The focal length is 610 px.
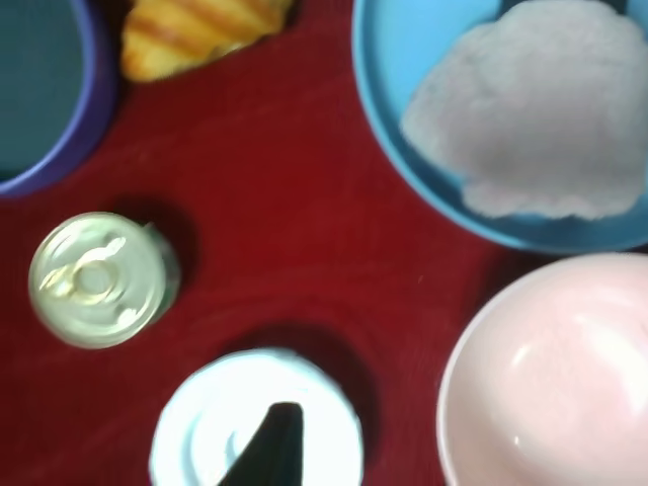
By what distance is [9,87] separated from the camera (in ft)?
1.045

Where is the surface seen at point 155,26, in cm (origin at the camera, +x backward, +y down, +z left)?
(-29.1, -10.4, 8.2)

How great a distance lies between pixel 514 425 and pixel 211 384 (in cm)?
14.9

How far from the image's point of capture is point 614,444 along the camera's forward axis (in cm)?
29.7

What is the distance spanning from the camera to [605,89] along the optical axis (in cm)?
28.3

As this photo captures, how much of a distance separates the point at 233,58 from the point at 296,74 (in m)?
0.033

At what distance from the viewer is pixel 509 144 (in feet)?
0.938

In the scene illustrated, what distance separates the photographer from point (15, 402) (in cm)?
32.6

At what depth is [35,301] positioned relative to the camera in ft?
0.990

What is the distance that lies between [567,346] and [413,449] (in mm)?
95

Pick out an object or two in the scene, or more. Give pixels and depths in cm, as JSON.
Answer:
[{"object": "white round lid", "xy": [218, 425], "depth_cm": 30.7}]

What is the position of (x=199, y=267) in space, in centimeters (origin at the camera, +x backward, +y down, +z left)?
(-32.0, 1.0, 6.8)

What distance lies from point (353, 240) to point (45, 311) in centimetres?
15.6

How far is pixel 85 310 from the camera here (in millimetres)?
297

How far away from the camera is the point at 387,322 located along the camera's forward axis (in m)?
0.320
